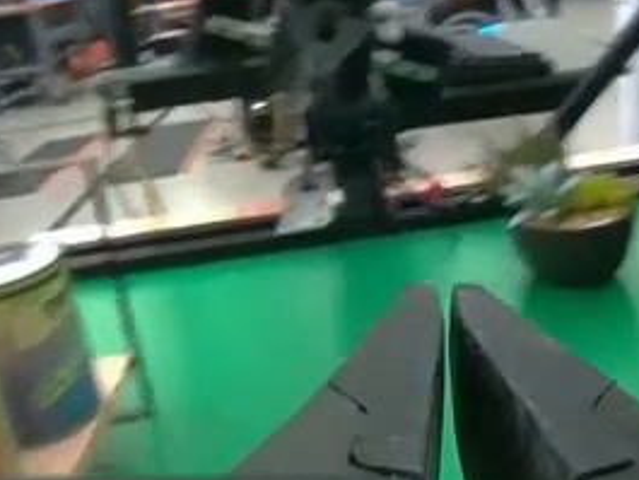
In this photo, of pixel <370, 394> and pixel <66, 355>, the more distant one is pixel <66, 355>.
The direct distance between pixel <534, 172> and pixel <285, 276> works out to 10 inches.
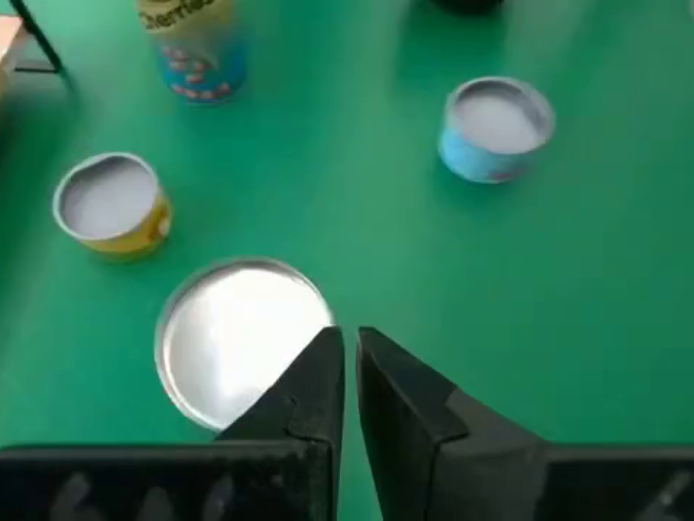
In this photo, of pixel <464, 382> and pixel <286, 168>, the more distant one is pixel <286, 168>.
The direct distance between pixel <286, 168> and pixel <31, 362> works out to 8 inches.
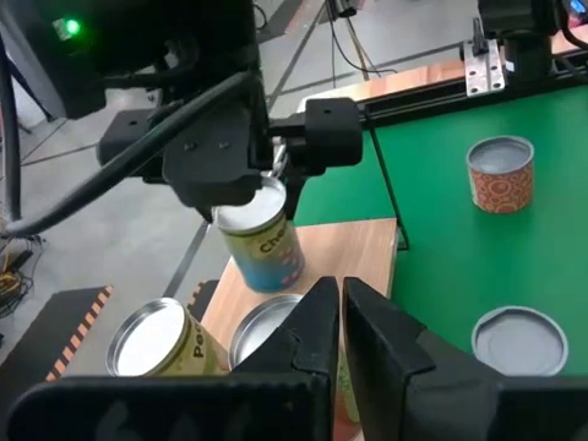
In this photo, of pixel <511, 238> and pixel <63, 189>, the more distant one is pixel <63, 189>.
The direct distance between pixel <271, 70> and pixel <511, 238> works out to 133 inches.
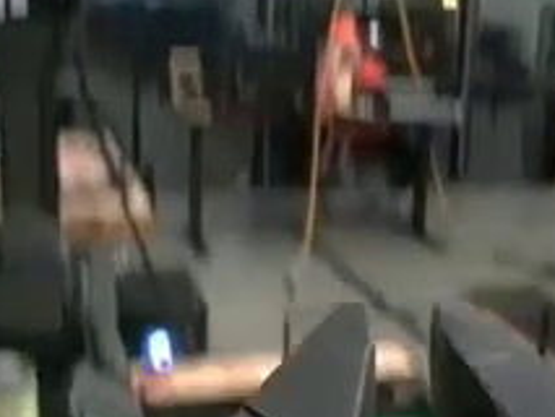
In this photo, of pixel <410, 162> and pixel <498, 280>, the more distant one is pixel <410, 162>.
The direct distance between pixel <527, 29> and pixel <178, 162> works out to 86 inches.
